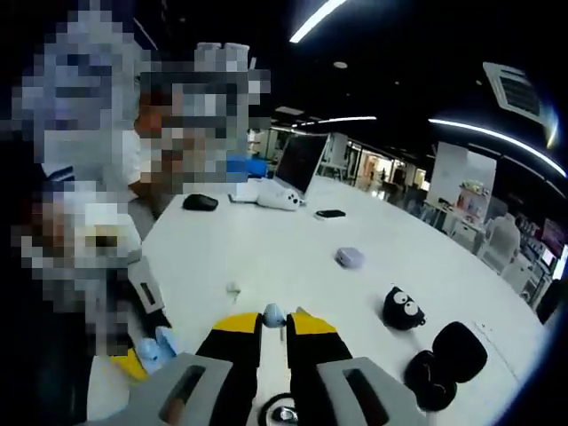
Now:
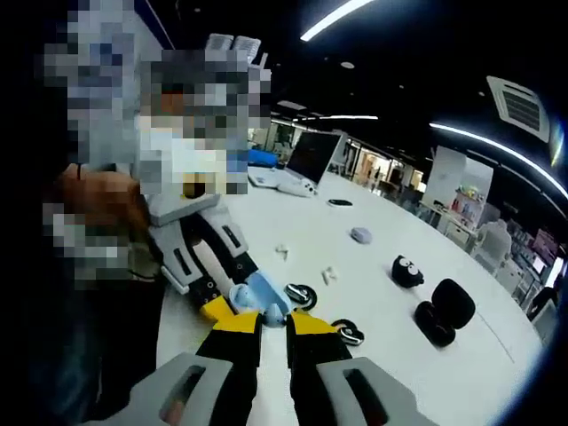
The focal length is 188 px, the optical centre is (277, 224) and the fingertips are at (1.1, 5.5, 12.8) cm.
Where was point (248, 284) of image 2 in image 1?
[156, 340]
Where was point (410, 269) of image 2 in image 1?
[407, 307]
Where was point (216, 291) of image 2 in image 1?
[132, 346]
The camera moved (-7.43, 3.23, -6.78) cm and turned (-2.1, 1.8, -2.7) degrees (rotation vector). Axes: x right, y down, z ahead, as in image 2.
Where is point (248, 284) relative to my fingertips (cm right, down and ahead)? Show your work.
In image 1: (156, 340)
Lens distortion: too large to triangulate
Depth ≈ 15.9 cm
Right of the camera ≈ -2.6 cm
Down from the camera ≈ 5.3 cm
From the fingertips = (right, down, depth) − fingertips = (-2.6, 5.3, 15.9) − (1.1, 5.5, 12.8) = (-3.7, -0.2, 3.1) cm
Between the fingers? no
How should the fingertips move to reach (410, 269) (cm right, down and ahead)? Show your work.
In image 1: (407, 307)
Lens distortion: too large to triangulate
Depth ≈ 26.6 cm
Right of the camera ≈ 23.7 cm
Down from the camera ≈ 8.0 cm
From the fingertips = (right, down, depth) − fingertips = (23.7, 8.0, 26.6) − (1.1, 5.5, 12.8) = (22.6, 2.5, 13.8) cm
Between the fingers? no
